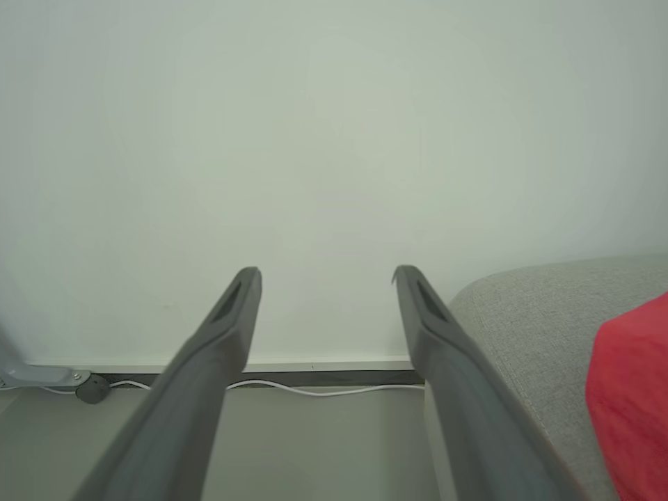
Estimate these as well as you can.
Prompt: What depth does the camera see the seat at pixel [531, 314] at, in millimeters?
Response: The camera is 299 mm from the seat at pixel [531, 314].

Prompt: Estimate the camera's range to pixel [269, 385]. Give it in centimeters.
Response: 63 cm.

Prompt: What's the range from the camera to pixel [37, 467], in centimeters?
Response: Roughly 52 cm from the viewpoint.

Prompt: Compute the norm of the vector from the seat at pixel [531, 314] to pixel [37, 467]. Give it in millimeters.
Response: Around 754 mm, point to point.

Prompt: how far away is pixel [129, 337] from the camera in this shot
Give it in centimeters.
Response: Its depth is about 61 cm.

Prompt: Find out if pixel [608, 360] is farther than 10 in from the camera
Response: No

